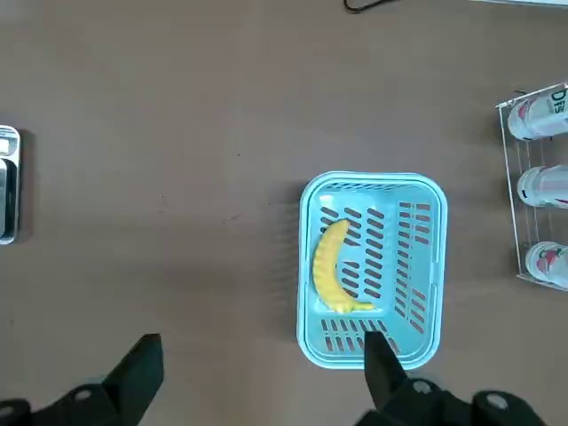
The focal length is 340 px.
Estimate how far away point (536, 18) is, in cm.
59.7
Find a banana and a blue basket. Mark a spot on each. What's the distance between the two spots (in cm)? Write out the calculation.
Banana: at (333, 266), depth ≈ 60.8 cm
Blue basket: at (372, 182), depth ≈ 46.7 cm
Gap across the image ≈ 14.0 cm
Depth gap = 60.8 - 46.7 = 14.1 cm
Distance = sqrt(gap across the image^2 + depth gap^2) = sqrt(14.0^2 + 14.1^2) = 19.9 cm
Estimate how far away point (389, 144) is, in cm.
61.0
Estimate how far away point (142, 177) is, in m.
0.610
